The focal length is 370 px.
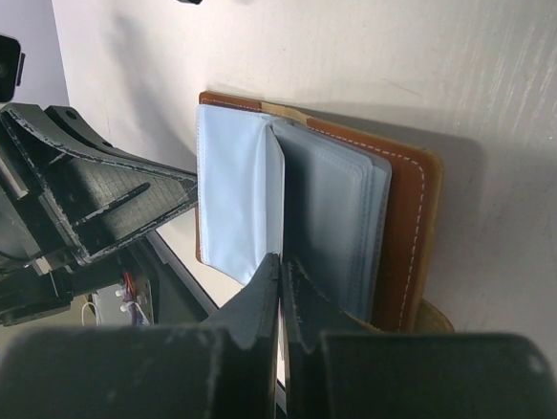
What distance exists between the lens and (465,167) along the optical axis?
100mm

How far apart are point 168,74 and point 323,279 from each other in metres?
0.182

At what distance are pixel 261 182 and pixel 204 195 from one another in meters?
0.053

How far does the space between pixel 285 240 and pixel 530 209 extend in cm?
9.4

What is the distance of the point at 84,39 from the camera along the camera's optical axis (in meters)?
0.390

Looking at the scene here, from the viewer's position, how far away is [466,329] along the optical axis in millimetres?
111

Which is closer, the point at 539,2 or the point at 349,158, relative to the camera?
the point at 539,2

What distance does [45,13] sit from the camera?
50.8cm

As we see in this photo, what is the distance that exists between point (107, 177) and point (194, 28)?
0.099 m

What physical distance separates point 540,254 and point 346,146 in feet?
0.208

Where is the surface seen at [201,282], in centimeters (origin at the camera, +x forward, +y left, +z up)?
(28.5, 5.9, -5.5)

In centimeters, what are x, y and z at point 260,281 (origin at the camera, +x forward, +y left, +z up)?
(10.9, 0.5, -2.1)

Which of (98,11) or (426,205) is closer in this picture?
(426,205)

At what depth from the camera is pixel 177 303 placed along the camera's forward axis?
0.329m

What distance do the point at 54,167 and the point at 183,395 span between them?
0.744 feet

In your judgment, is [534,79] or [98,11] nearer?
[534,79]

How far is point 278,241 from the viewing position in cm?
16.1

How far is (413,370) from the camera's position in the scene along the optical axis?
31 millimetres

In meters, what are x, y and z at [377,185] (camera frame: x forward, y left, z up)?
(0.116, -0.031, 0.008)

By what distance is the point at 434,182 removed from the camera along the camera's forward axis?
104 mm

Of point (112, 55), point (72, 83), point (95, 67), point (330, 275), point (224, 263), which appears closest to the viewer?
point (330, 275)

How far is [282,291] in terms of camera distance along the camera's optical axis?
104 mm

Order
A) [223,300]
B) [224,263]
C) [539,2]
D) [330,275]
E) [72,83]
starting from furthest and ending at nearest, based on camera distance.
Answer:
[72,83]
[223,300]
[224,263]
[330,275]
[539,2]
